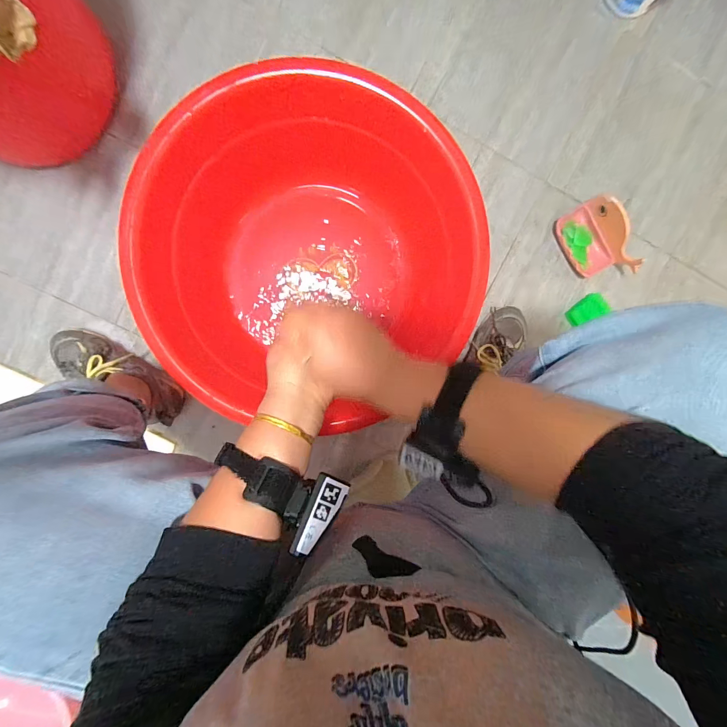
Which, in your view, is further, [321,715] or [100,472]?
[100,472]

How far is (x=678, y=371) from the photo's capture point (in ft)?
0.774

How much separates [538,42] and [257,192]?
0.556 metres

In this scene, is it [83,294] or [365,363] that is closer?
[365,363]

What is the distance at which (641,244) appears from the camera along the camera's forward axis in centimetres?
66.3

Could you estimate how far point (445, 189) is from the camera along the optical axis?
470 mm

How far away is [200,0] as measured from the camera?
0.579 meters

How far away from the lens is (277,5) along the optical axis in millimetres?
593

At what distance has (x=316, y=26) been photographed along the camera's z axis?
22.52 inches

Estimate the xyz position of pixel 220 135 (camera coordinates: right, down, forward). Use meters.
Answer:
(-0.194, -0.308, 0.463)

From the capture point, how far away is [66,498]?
23.9cm

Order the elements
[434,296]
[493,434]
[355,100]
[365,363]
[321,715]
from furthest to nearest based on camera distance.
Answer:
1. [434,296]
2. [355,100]
3. [365,363]
4. [493,434]
5. [321,715]

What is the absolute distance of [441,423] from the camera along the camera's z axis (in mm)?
297

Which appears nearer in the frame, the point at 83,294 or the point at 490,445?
the point at 490,445

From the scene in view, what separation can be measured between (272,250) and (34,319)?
1.407 ft

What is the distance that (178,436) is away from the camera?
641mm

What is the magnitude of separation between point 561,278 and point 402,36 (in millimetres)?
507

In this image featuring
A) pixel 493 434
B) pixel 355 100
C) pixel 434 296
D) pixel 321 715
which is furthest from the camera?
pixel 434 296

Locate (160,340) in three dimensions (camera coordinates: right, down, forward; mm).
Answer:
(-266, -31, 450)

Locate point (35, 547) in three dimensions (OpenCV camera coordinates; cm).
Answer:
(-21.1, 11.8, 22.0)

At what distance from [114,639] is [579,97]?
940 mm

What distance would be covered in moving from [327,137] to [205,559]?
21.37 inches

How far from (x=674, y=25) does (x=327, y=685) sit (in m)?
1.044
